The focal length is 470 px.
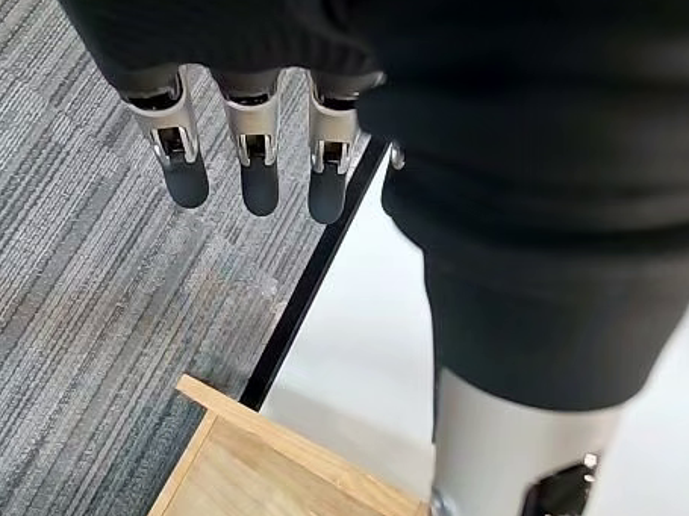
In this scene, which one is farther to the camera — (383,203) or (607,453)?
(607,453)

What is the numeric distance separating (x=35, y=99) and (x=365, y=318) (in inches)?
16.90

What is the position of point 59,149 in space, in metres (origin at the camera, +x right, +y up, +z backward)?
(-0.295, 0.112, -0.486)

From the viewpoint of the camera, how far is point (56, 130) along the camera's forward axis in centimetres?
48.5

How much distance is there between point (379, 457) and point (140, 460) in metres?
0.298

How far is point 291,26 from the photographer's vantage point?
2.84 inches

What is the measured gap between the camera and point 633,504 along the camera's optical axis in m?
0.342

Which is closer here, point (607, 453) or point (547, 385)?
point (547, 385)

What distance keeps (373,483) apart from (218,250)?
37.5 cm

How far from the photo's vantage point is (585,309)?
54mm

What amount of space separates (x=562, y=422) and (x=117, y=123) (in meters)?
0.566

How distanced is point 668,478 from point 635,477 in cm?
2.0

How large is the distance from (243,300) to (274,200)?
0.486 meters

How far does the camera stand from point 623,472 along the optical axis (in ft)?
1.171

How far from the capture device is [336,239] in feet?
2.366

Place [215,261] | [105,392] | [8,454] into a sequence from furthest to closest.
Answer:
[215,261]
[105,392]
[8,454]

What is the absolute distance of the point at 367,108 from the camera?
67mm

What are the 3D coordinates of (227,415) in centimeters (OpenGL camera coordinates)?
(-12.5, -16.8, -48.5)

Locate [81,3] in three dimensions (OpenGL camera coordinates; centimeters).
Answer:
(-4.1, 3.9, -7.5)

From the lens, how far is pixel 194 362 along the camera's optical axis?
0.596 meters

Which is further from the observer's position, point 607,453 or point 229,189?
point 229,189

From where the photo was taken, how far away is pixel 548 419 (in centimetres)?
6.1

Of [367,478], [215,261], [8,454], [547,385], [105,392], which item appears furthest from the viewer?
[215,261]
